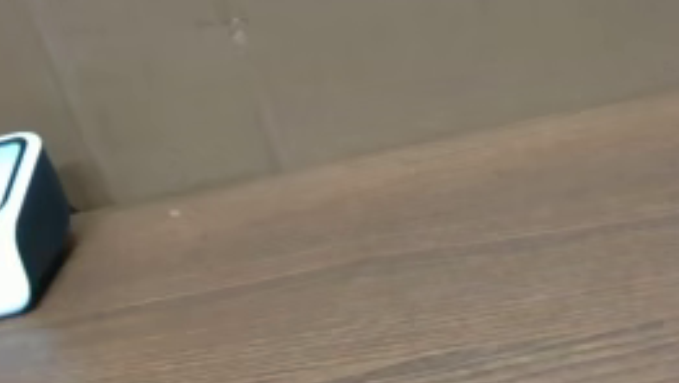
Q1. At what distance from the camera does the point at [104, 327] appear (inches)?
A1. It's 20 inches away.

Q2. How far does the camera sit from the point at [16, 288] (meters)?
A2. About 0.55 meters.

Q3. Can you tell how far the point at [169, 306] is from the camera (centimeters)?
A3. Its depth is about 52 centimeters.

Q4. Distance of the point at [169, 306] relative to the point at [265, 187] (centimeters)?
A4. Estimated: 15 centimeters.

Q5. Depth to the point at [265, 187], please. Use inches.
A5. It's about 25 inches away.

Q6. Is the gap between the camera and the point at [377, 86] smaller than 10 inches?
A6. No.

